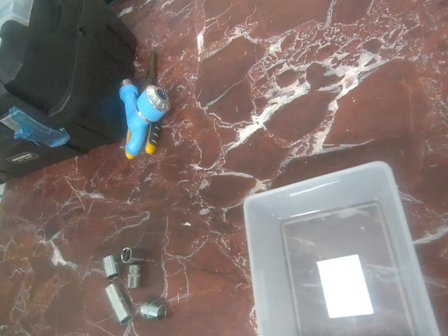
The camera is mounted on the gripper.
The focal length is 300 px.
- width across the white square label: 36 mm
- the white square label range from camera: 260 mm
